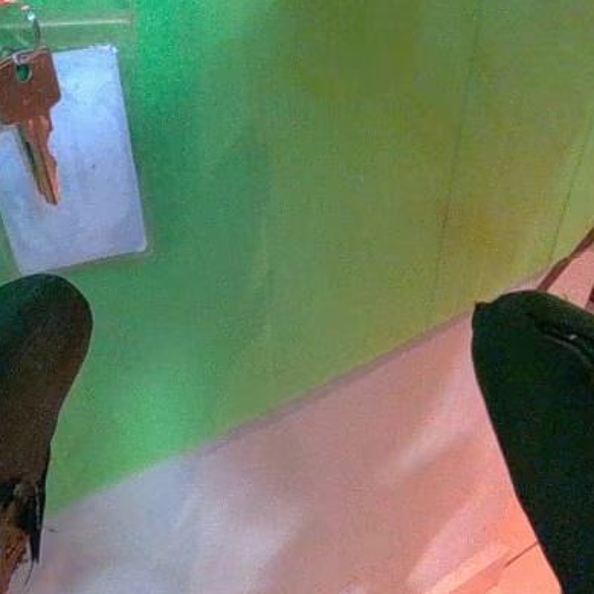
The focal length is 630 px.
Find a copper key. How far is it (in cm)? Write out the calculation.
Position in the image: (25, 89)
Edge pixels: (15, 52), (52, 203)
Size in the image = √((52 - 15)² + (203 - 52)²) = 155 px
Real size ≈ 4.9 cm
Depth = focal length · real size / size in the image = 630 · 4.9 / 155 = 19.9 cm
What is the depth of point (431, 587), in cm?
69.6
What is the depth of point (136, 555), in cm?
36.4
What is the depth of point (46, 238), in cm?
21.8
